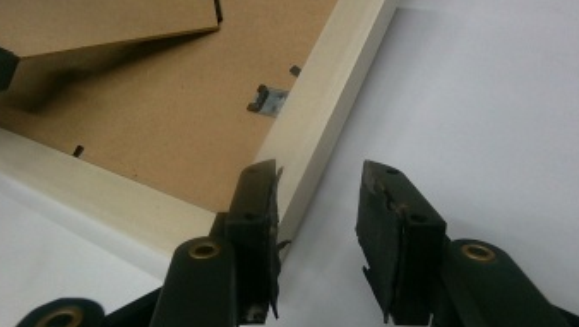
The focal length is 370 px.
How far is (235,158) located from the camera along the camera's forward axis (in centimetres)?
16.3

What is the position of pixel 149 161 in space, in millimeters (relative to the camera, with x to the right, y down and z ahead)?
(-66, -1, 175)

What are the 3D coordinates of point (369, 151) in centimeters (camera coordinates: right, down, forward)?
(3.6, -0.5, 17.1)

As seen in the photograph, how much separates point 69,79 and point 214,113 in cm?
11.1

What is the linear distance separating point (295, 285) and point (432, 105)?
0.106 m

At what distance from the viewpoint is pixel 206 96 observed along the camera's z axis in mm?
187

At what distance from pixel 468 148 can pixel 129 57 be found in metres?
0.188

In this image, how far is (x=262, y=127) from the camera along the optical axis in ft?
0.551

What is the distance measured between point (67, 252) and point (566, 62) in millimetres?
252

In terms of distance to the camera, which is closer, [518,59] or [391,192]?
[391,192]

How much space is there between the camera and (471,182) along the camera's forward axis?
151mm

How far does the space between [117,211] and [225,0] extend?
0.136m

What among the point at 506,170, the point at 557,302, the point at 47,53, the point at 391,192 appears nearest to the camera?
the point at 391,192

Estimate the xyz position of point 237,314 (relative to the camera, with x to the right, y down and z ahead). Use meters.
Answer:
(-0.008, 0.024, 0.059)

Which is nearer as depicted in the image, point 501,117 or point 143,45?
point 501,117

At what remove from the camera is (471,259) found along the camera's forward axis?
0.221 feet

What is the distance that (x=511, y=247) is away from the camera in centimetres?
13.3

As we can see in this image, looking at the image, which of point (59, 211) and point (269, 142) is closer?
point (269, 142)

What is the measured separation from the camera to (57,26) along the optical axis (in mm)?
190

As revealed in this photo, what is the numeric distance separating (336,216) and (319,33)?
0.090 metres

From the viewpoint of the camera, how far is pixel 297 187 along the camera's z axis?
0.129m

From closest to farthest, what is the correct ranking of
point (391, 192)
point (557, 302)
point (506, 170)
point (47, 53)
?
point (391, 192) → point (557, 302) → point (506, 170) → point (47, 53)

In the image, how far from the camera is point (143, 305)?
6.4 cm
